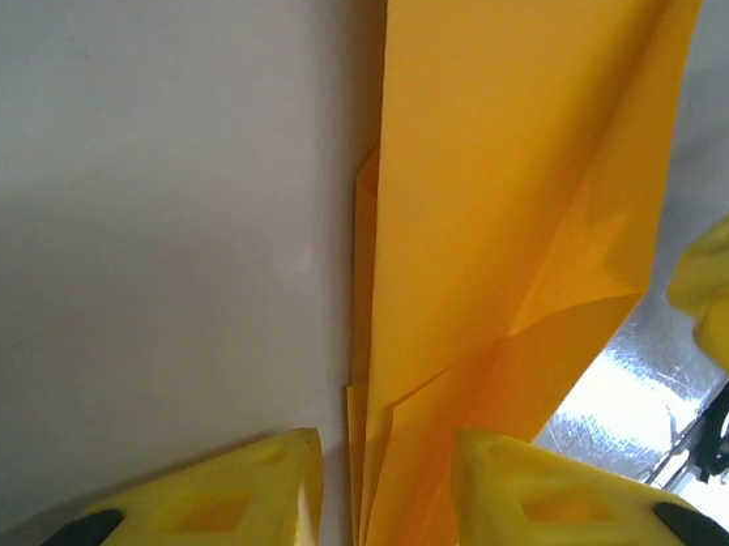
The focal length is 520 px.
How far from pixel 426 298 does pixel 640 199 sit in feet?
0.297

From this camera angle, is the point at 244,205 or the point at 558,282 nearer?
the point at 244,205

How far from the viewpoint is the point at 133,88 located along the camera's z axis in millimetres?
65

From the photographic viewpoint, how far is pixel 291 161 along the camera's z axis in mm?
82

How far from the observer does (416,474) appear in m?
0.123

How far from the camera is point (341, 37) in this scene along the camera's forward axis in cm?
8.0

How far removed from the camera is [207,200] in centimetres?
7.5

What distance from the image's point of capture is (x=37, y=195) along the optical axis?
62 mm

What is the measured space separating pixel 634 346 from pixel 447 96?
0.150 m

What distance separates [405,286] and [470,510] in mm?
44

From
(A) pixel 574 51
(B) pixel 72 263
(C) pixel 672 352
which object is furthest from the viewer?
(C) pixel 672 352

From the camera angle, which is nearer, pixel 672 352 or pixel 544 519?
pixel 544 519

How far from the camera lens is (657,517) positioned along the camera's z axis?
6.0 cm

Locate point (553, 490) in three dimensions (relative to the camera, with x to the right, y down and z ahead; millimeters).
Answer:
(26, 30, 71)

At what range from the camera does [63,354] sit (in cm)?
7.0

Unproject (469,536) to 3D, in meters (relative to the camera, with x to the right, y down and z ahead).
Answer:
(0.016, 0.041, 0.080)
